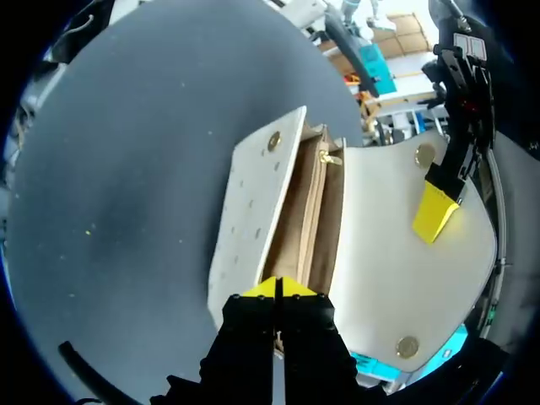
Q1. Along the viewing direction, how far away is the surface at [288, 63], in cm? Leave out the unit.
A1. 28.6

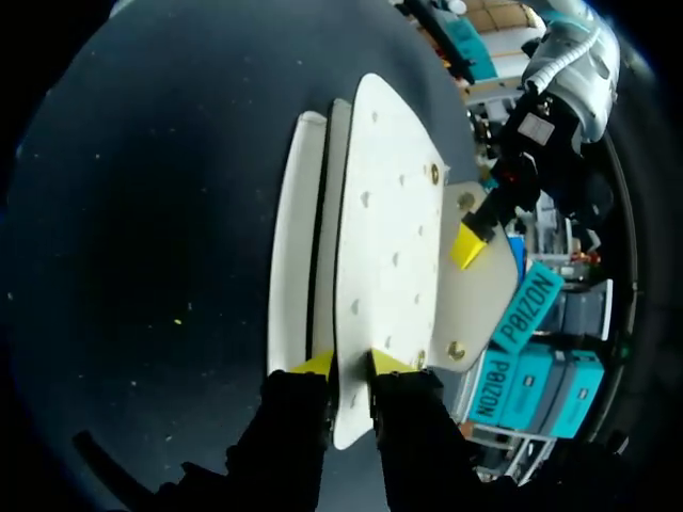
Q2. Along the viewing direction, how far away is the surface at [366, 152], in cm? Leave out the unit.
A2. 10.6

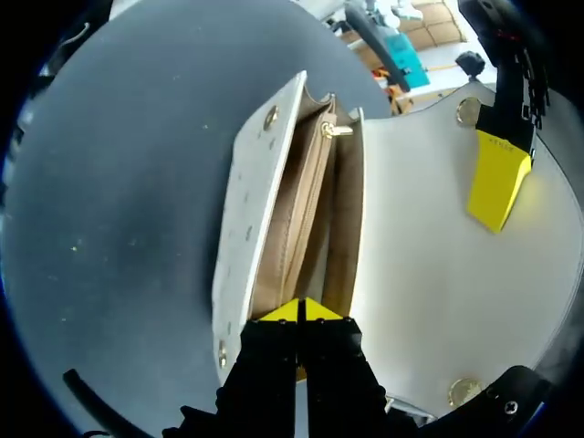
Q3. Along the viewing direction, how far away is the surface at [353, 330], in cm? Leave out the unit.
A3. 7.2

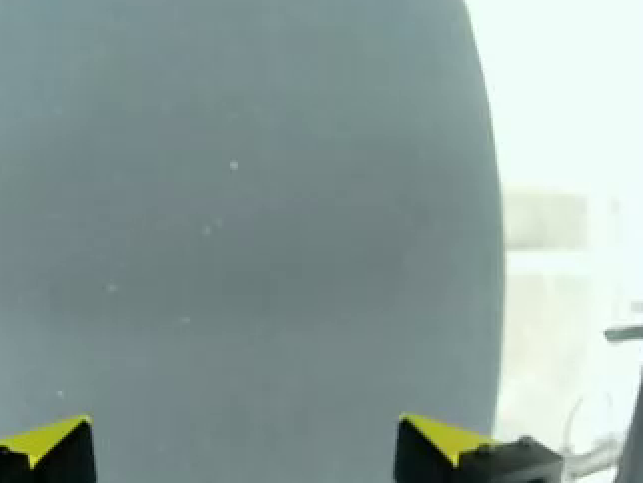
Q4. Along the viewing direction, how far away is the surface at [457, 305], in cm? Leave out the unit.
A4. 35.2

